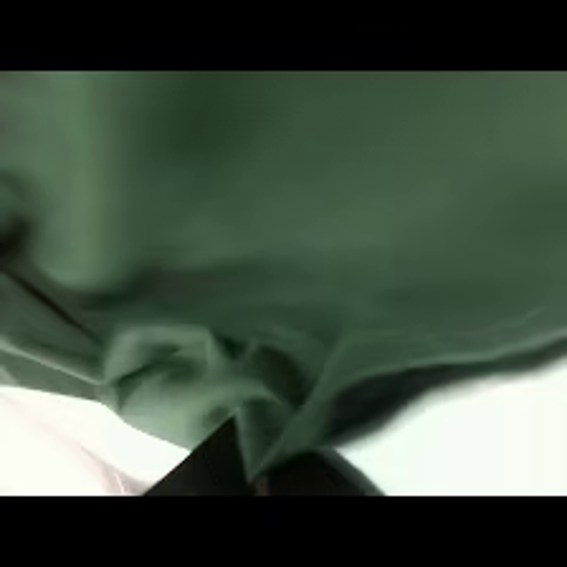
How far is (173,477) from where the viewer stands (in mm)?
140

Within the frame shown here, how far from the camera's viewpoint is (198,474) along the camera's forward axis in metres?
0.141
